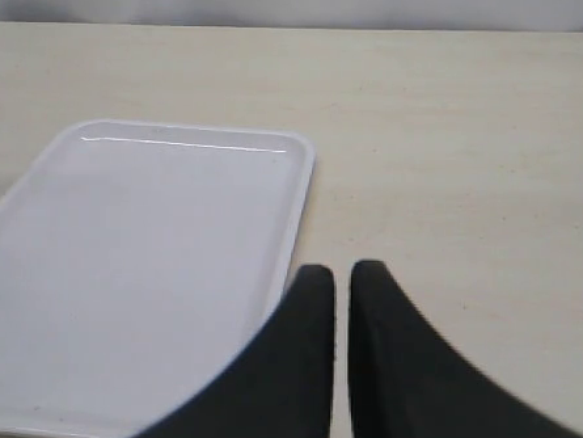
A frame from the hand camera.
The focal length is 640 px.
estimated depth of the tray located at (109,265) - 41.1cm
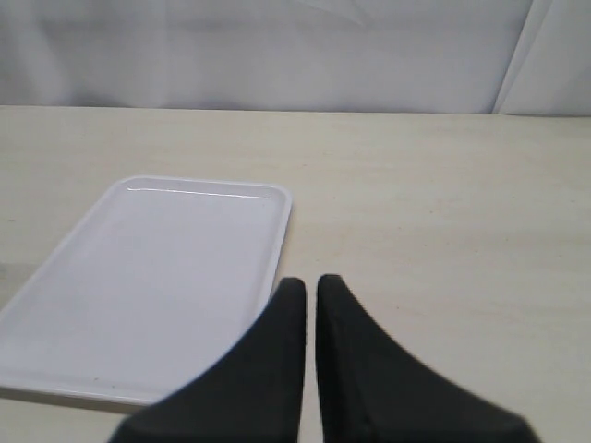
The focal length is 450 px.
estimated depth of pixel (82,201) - 49.9cm
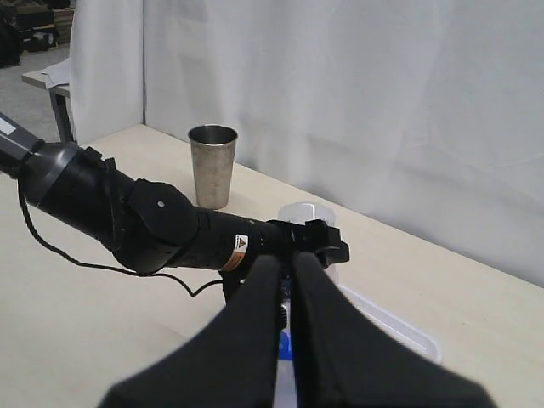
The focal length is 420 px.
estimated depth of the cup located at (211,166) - 75.7cm
